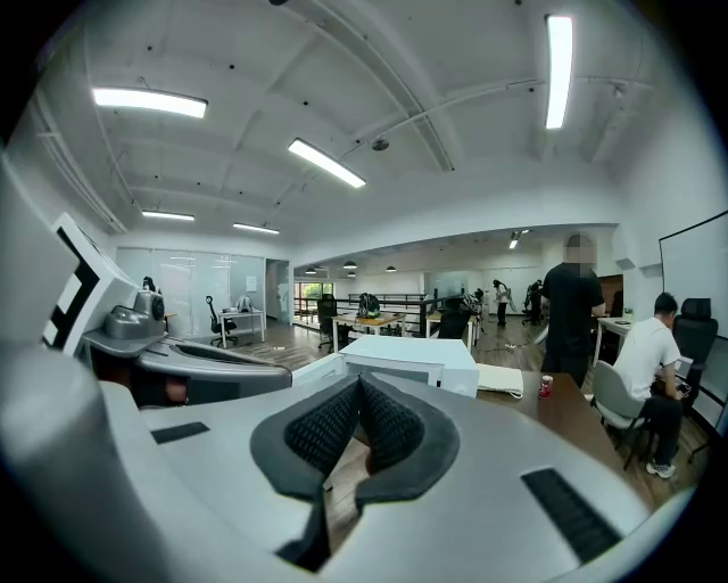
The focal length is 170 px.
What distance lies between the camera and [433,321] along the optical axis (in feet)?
8.725

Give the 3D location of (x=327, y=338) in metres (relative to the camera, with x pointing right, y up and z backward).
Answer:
(-0.800, -1.115, -3.792)

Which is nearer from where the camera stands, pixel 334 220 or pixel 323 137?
pixel 323 137

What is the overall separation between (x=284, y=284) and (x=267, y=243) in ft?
4.635

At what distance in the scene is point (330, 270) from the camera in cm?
558.1

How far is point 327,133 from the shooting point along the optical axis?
6.652 ft

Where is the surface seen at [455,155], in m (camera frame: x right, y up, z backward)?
(1.550, 2.231, -2.214)

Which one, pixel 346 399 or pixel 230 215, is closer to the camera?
pixel 346 399

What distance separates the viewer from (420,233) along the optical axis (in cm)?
299.0

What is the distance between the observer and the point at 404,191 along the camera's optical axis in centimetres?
310.9

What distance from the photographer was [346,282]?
5481 mm

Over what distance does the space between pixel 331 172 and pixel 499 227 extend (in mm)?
2605

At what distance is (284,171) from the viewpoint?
2.806 meters

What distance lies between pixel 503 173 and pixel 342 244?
11.783ft

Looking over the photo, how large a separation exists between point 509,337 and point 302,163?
5.700 m

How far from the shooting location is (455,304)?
1.804 meters

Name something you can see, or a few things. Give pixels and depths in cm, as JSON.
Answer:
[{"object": "microwave", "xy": [408, 362], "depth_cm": 48.9}]

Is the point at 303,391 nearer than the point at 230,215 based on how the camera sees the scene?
Yes
